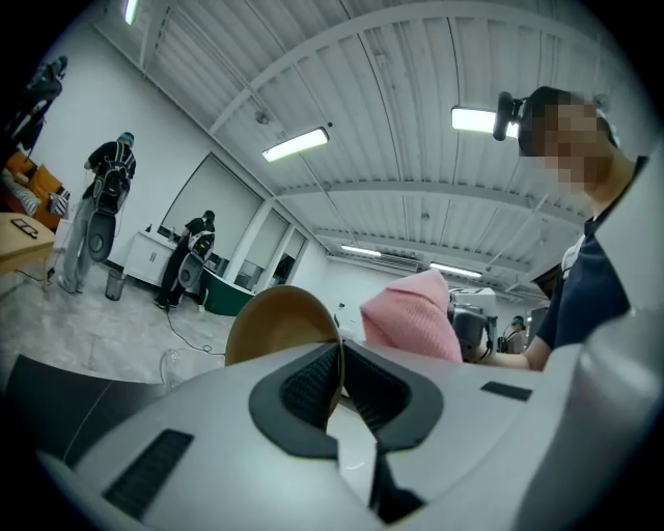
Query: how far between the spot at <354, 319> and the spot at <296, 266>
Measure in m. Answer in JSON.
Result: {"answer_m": 2.48}
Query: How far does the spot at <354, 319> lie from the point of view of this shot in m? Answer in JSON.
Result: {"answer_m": 4.71}
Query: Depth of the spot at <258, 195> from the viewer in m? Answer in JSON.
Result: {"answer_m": 3.28}
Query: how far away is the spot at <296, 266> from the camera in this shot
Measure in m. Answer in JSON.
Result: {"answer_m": 4.82}
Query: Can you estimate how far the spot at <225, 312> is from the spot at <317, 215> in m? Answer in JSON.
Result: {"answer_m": 3.12}
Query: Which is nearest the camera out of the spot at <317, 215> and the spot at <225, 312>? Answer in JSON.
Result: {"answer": "spot at <225, 312>"}
